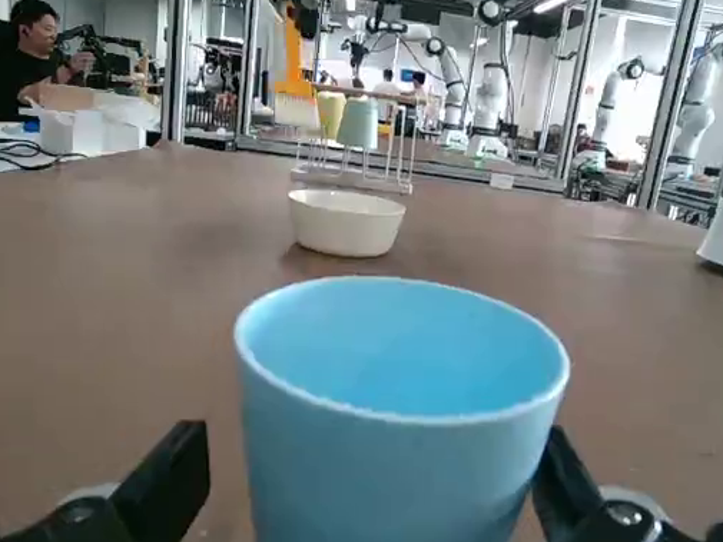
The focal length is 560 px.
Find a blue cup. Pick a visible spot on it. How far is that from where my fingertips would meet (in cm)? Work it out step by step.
Where the fingertips would meet: pixel (374, 429), depth: about 15.6 cm
Blue cup: pixel (403, 398), depth: about 16.2 cm
Forward = object depth - fingertip depth = 16.2 - 15.6 = 0.6 cm
Right of the fingertips: about 0.8 cm
Down from the fingertips: about -0.7 cm
Straight-line distance = sqrt(forward^2 + right^2 + down^2) = sqrt(0.6^2 + 0.8^2 + (-0.7)^2) = 1.2 cm
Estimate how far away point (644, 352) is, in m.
0.388
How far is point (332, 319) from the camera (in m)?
0.155
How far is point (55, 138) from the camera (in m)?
0.985
